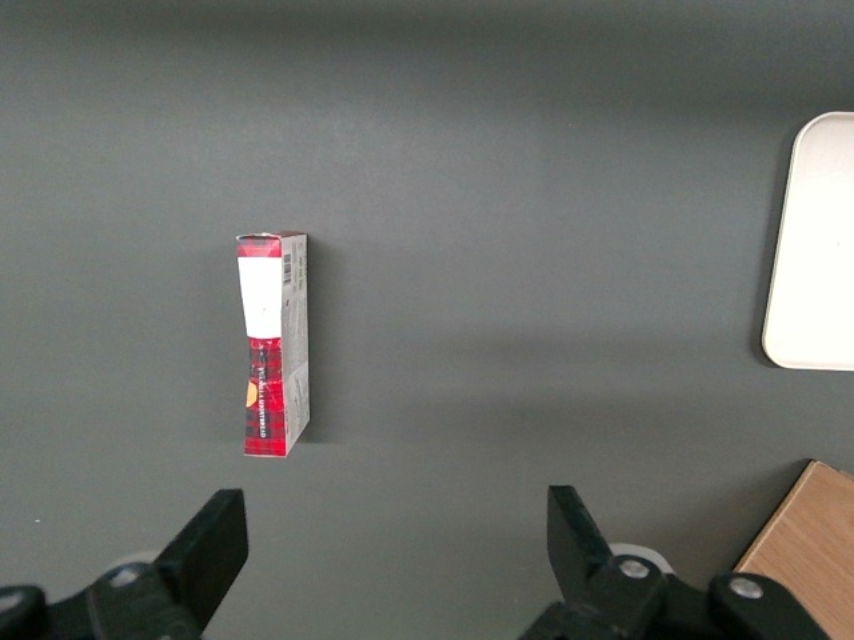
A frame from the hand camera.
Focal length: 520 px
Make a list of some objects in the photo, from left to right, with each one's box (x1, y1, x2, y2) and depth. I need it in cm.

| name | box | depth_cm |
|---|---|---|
| red and white box | [236, 232, 310, 457] | 43.8 |
| brown wooden board | [735, 461, 854, 639] | 54.5 |
| white tray | [763, 112, 854, 371] | 54.5 |

